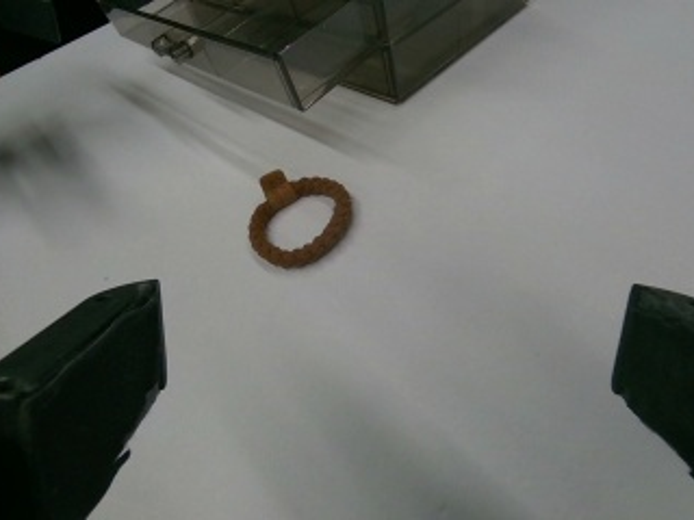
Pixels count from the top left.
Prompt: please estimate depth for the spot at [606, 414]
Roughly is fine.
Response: 0.14 m

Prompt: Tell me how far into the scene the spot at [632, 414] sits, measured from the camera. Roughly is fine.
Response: 0.14 m

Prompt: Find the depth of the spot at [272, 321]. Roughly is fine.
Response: 0.20 m

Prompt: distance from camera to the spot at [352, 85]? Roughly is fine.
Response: 0.29 m

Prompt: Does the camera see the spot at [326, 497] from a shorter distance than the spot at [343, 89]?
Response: yes

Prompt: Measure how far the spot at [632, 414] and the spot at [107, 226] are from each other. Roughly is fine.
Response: 0.26 m

